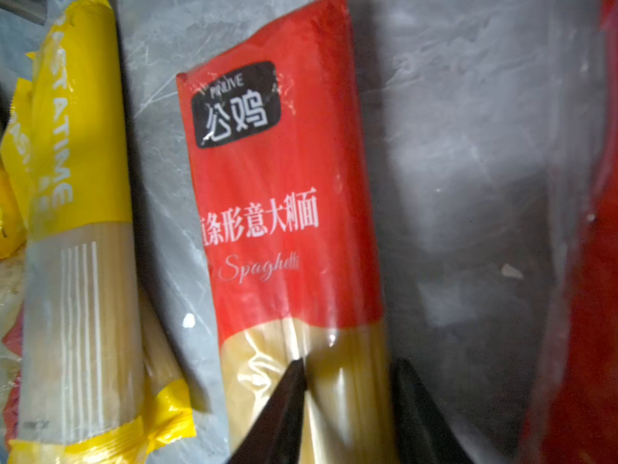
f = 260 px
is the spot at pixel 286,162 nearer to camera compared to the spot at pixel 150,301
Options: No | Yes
Yes
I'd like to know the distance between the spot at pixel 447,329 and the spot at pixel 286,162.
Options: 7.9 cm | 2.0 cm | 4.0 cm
7.9 cm
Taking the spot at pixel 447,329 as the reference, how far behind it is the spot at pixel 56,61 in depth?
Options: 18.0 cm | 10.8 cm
10.8 cm
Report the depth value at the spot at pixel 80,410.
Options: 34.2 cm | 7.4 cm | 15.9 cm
15.9 cm
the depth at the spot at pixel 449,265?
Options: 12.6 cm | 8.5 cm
8.5 cm
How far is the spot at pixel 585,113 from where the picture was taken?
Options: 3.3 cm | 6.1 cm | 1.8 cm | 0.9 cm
6.1 cm
